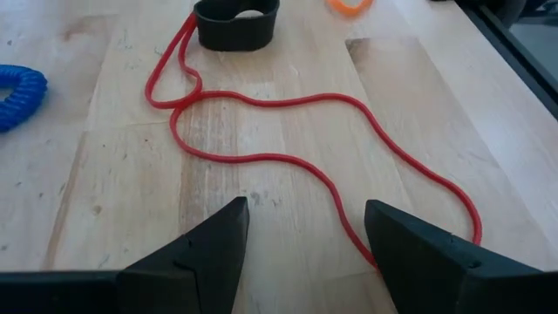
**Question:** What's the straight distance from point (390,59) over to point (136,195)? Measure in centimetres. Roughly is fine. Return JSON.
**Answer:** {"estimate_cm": 15}

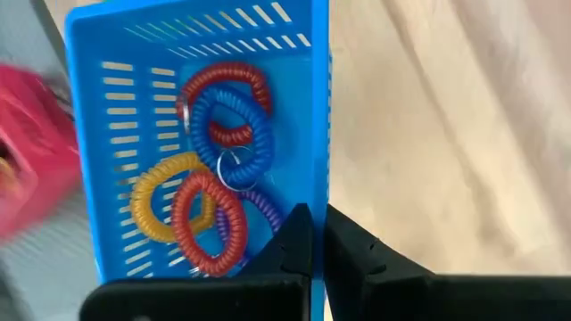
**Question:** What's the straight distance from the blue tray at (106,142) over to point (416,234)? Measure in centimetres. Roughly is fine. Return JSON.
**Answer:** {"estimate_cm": 29}

